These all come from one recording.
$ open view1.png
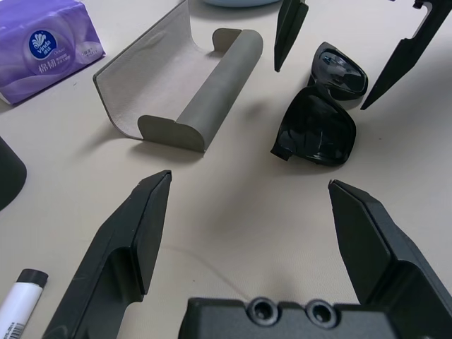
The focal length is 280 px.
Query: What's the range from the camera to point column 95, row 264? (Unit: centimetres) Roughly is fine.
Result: 7
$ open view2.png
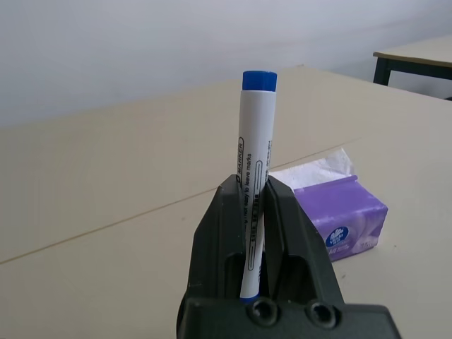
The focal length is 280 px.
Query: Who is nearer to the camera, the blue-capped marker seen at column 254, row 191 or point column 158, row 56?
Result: blue-capped marker seen at column 254, row 191
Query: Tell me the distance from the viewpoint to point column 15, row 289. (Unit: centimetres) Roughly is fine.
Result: 29
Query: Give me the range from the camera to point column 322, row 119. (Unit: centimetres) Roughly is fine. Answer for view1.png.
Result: 21
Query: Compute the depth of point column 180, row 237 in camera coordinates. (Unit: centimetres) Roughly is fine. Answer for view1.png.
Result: 17
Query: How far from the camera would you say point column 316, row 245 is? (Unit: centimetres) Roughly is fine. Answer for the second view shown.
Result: 9
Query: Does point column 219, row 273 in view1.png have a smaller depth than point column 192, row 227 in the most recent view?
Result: yes
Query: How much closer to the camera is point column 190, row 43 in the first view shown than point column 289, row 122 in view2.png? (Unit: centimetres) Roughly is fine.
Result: 28
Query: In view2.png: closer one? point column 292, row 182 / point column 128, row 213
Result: point column 292, row 182
